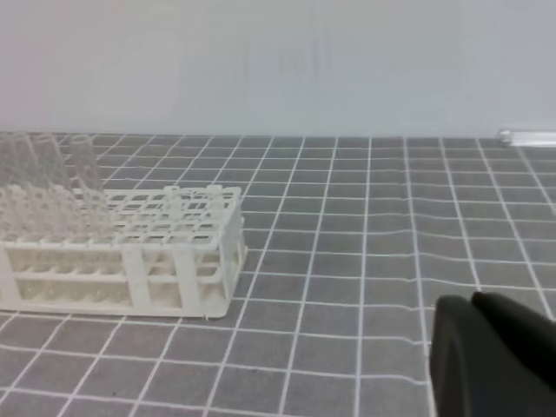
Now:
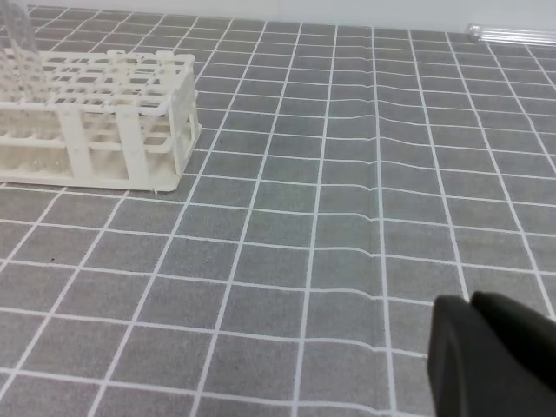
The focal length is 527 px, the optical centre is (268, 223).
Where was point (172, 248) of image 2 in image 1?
[223, 378]
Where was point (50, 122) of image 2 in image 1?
[112, 256]
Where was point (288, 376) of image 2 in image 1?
out of view
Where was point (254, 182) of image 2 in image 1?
[299, 304]
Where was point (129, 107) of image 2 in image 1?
[184, 245]
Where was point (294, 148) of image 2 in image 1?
[335, 266]
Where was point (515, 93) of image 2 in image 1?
[550, 199]
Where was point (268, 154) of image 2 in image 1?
[311, 274]
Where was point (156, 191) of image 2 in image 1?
[207, 318]
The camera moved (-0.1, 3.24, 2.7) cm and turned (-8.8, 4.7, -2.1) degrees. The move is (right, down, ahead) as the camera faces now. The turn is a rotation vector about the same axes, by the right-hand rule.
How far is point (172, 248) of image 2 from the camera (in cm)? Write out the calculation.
Same point in image 1: (223, 378)
Lens distortion: small
Without the rotation = (223, 378) rotated by (8.8, -4.7, 2.1) degrees = (177, 292)
Parallax in y = 292 - 248 = 44 px
Pixels from centre = 292 - 223 = 69 px
Depth = (focal length * move down - pixels from centre * move ahead) / parallax = (527 * 3.24 - 69 * 2.7) / 44 = (1707.48 - 186.3) / 44 = 1521.18 / 44 = 34.6 cm
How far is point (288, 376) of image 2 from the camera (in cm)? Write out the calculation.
Same point in image 1: out of view, so can't triangulate
Depth: about 27.1 cm
